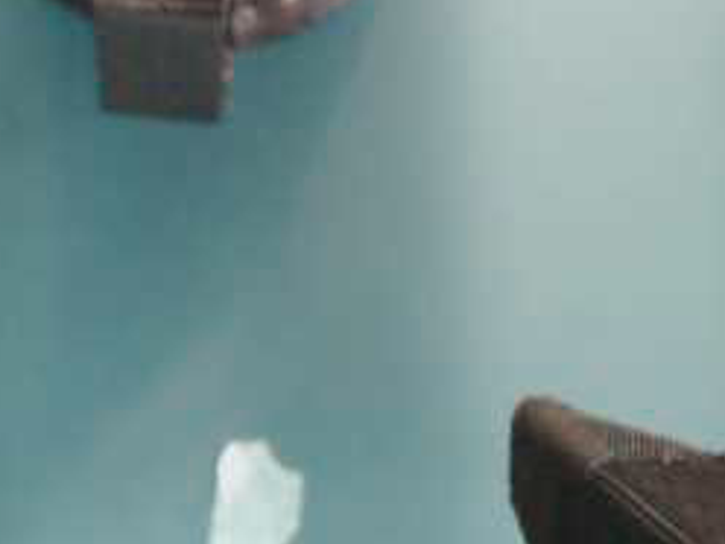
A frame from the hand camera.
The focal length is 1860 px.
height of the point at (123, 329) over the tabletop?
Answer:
0.0cm
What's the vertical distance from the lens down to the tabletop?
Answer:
24.7cm
